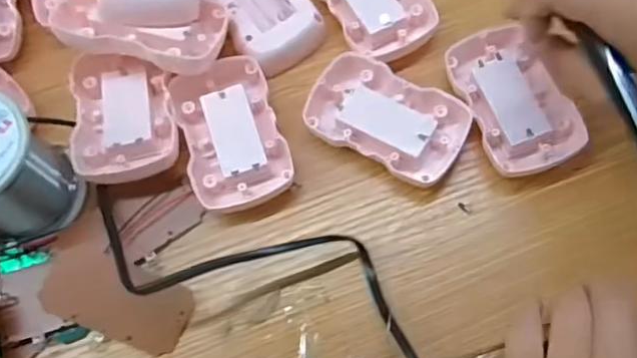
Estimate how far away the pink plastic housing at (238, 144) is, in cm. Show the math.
Opposite edges: (213, 64), (260, 205)
Physical span ≈ 8.4 cm
Span in pixels = √((260 - 213)² + (205 - 64)²) = 149 px
Focal length ≈ 610 px
Distance = focal length · physical span / span in pixels = 610 · 8.4 / 149 = 34.4 cm
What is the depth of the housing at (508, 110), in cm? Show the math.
Opposite edges: (480, 31), (551, 168)
Physical span ≈ 8.8 cm
Span in pixels = √((551 - 480)² + (168 - 31)²) = 154 px
Distance = focal length · physical span / span in pixels = 610 · 8.8 / 154 = 34.9 cm
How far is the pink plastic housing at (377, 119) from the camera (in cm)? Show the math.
Opposite edges: (315, 82), (460, 154)
Physical span ≈ 9.1 cm
Span in pixels = √((460 - 315)² + (154 - 82)²) = 162 px
Distance = focal length · physical span / span in pixels = 610 · 9.1 / 162 = 34.3 cm
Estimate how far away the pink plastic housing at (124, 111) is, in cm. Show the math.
Opposite edges: (115, 55), (115, 185)
Physical span ≈ 7.3 cm
Span in pixels = 185 - 55 = 130 px
Distance = focal length · physical span / span in pixels = 610 · 7.3 / 130 = 34.3 cm
